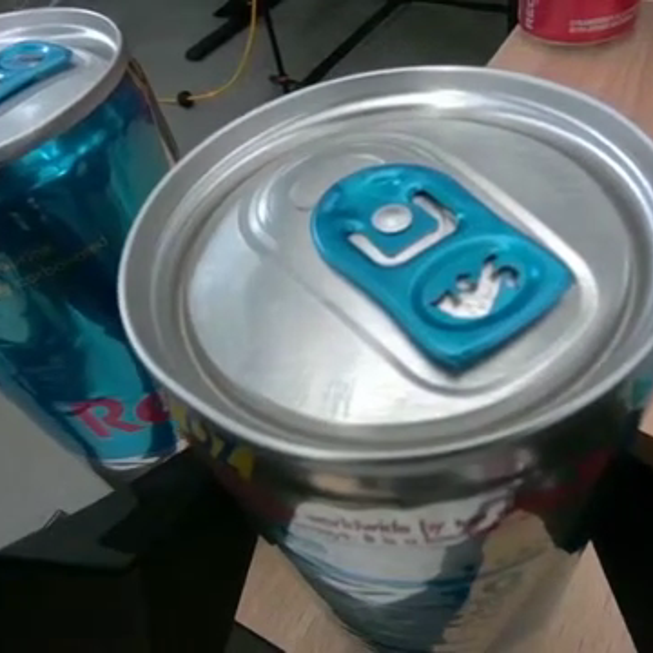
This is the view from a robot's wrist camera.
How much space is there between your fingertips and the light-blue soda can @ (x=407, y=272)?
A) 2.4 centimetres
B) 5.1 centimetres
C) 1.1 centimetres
B) 5.1 centimetres
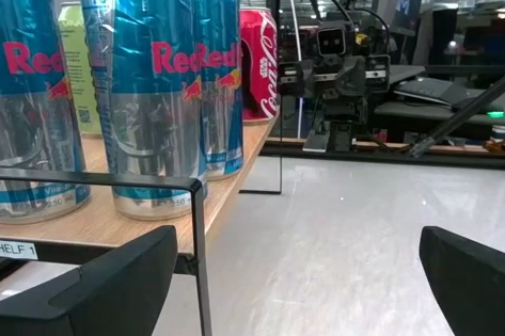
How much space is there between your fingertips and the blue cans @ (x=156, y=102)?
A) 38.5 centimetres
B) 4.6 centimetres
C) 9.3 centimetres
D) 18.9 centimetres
C) 9.3 centimetres
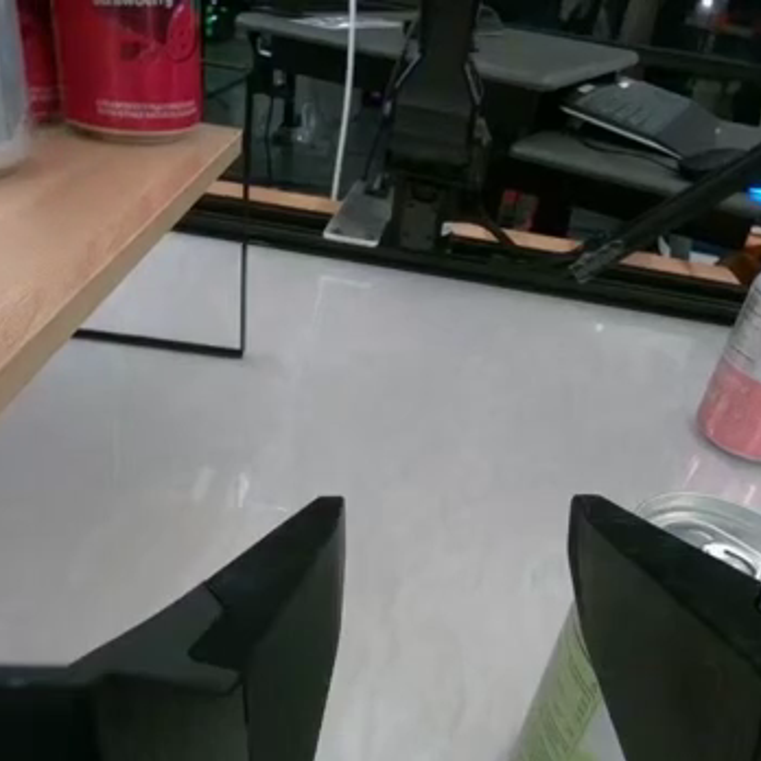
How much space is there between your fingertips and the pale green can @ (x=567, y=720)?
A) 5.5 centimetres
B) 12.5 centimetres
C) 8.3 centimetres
B) 12.5 centimetres
